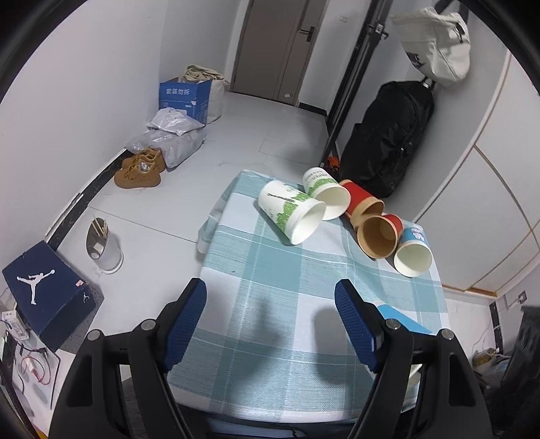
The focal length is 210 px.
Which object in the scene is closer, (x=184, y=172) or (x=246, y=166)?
(x=184, y=172)

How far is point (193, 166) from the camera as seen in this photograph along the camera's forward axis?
1.001m

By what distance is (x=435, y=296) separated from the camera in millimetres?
280

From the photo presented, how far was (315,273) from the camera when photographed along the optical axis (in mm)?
268

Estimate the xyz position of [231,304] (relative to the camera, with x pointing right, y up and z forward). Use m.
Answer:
(-0.041, -0.081, 0.214)

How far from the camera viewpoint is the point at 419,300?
271mm

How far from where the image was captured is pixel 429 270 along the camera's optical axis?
320 mm

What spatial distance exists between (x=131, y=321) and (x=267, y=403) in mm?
550

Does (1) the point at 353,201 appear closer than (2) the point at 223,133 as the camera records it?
Yes

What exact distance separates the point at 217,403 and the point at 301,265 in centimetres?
19.7

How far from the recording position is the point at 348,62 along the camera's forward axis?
1.566 metres

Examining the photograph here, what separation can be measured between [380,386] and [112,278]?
0.766 metres

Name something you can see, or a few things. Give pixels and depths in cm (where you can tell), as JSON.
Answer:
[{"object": "black backpack", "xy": [388, 135], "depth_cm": 46.1}, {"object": "bin", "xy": [104, 246], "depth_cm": 49.9}, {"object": "shoebox", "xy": [47, 290]}]

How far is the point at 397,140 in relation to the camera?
451 mm

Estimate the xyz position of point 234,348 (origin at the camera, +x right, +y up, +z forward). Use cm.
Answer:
(-3.5, -11.9, 18.4)

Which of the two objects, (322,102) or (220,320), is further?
(322,102)

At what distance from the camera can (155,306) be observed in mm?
547

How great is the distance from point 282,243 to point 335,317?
0.123 meters
